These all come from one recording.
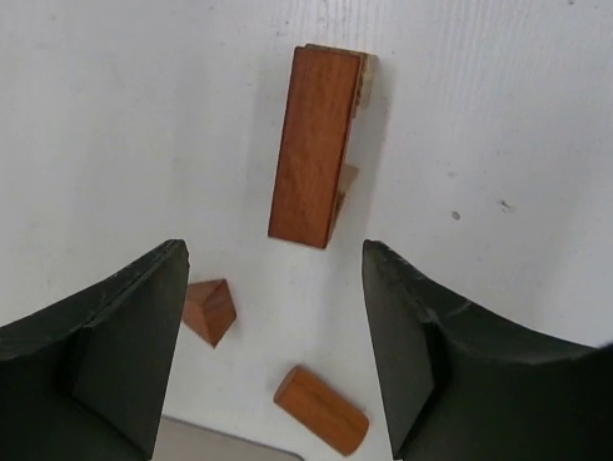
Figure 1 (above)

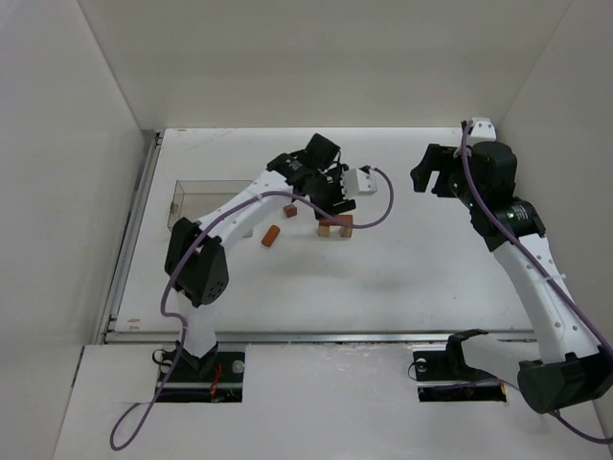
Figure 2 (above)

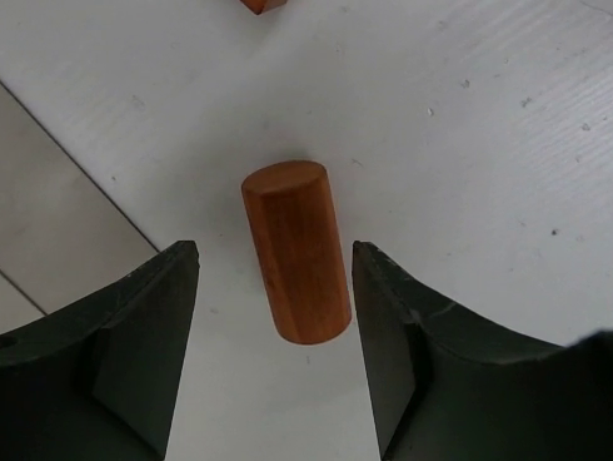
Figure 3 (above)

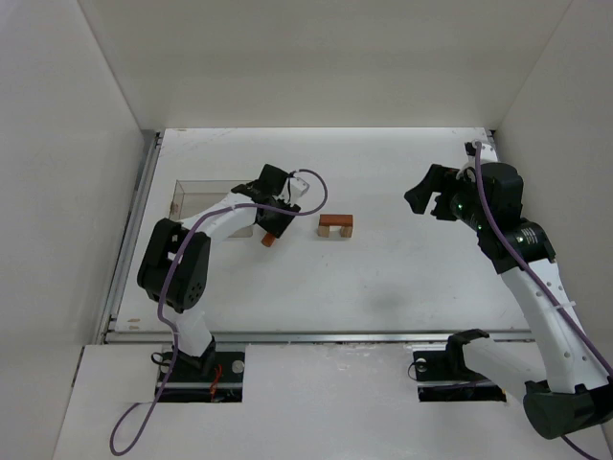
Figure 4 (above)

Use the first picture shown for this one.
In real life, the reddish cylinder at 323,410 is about 6.2cm long.
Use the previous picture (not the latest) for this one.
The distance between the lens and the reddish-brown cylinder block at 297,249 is 15.8cm.
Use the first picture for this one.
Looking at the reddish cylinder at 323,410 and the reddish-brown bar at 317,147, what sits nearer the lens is the reddish-brown bar.
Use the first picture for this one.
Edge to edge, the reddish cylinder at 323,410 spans 2.8cm.
